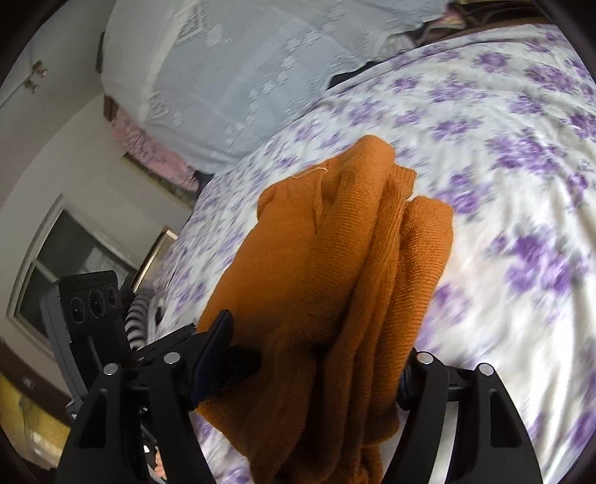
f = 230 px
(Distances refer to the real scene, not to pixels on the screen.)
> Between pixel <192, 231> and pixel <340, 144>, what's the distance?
70.6 cm
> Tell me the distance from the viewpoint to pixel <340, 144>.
33.5 cm
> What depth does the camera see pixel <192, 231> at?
83.6 cm
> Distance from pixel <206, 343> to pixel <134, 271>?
186.2 cm
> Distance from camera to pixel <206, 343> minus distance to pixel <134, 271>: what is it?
-136.9 cm
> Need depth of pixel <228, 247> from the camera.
37.2 cm
